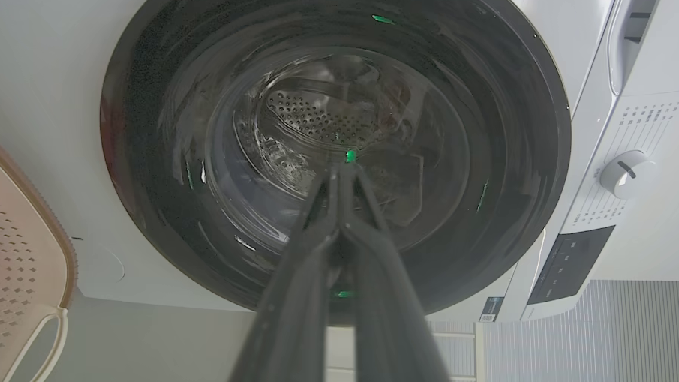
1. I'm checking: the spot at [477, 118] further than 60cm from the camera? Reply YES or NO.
NO
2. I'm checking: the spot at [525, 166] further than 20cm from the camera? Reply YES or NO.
YES
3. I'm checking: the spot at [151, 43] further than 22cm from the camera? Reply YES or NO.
YES
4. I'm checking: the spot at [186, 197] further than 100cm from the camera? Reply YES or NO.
NO
